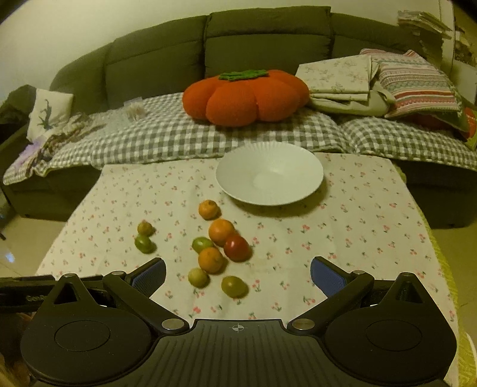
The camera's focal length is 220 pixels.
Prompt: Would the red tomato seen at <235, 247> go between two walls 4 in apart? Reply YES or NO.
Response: YES

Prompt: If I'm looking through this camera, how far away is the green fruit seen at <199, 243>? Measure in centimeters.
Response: 33.3

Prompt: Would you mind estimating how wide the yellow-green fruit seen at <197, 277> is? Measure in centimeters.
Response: 3.0

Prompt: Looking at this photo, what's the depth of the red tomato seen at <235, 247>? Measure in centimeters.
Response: 31.7

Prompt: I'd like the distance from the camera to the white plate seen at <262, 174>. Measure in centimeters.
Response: 47.2

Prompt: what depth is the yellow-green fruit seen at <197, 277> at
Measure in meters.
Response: 0.293

